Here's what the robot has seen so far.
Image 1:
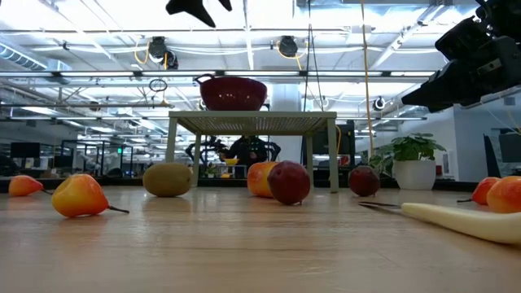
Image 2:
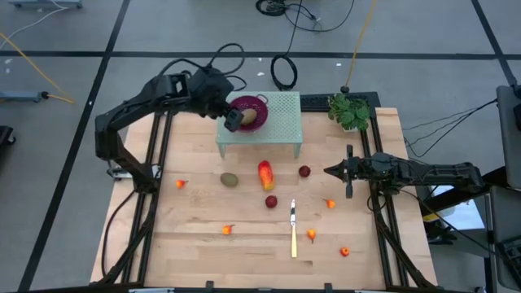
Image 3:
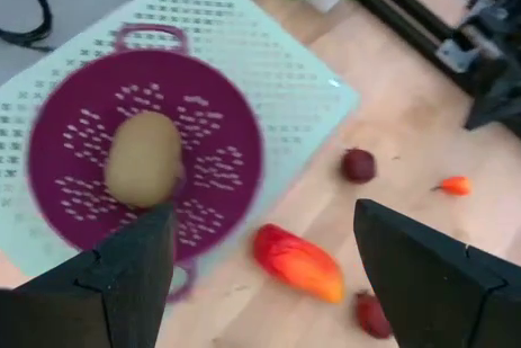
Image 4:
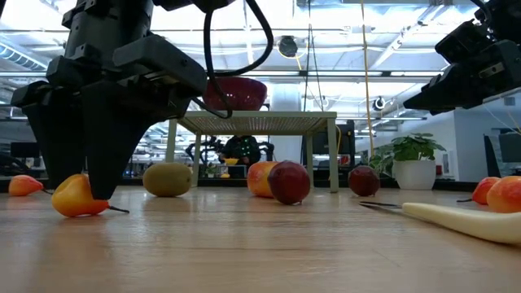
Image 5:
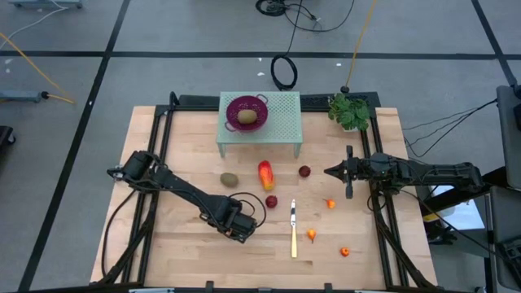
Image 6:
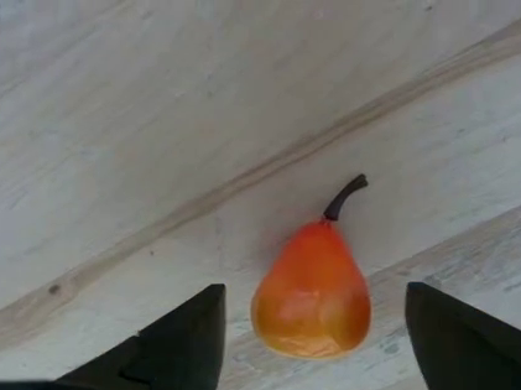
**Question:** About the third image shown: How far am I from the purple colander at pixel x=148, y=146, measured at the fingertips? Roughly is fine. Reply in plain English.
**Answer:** About 6 inches from the purple colander at pixel x=148, y=146.

